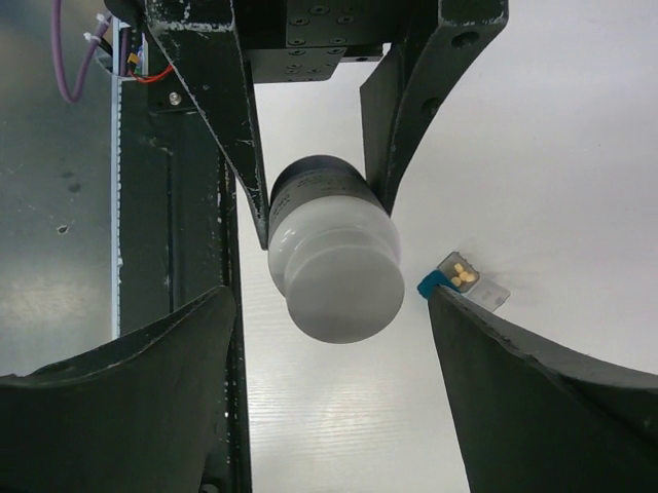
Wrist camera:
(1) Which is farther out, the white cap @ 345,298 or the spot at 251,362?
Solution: The spot at 251,362.
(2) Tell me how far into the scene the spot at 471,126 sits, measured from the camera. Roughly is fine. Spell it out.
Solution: Four hundred fifty-one millimetres.
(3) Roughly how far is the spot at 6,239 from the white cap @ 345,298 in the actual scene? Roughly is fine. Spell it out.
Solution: Five hundred fourteen millimetres.
